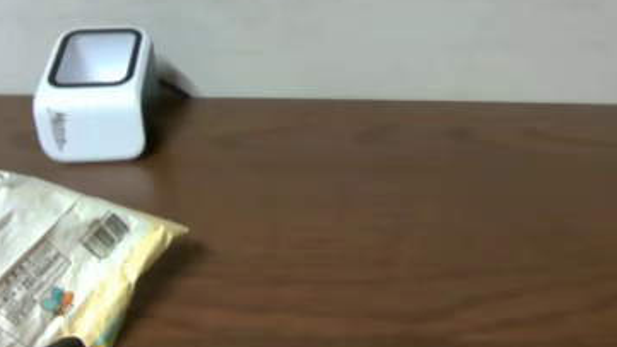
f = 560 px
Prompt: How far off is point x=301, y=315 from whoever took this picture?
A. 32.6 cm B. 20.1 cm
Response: A.

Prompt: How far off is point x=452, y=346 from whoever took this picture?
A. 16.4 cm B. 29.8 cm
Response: B.

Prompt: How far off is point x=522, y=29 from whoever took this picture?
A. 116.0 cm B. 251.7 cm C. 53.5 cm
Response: C.

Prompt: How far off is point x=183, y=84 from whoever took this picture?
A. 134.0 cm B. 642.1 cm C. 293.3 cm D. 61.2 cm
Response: D.

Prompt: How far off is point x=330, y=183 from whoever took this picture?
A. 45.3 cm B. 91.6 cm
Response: A.

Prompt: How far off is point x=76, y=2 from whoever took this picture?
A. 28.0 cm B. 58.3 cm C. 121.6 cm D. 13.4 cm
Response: B.

